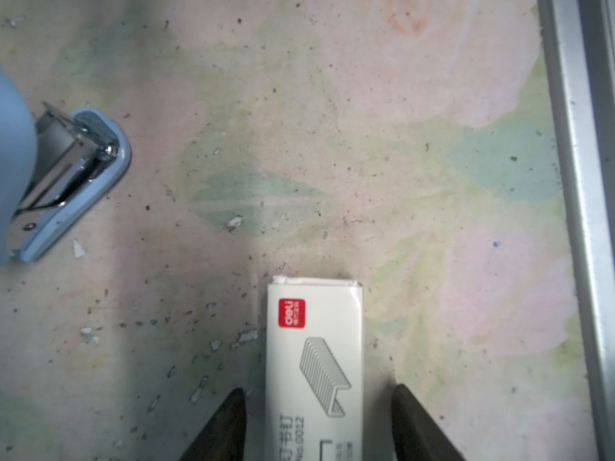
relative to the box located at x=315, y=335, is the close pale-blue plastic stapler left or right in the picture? left
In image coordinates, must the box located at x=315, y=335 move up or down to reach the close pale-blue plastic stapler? up
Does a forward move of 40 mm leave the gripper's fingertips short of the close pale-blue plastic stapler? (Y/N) N.
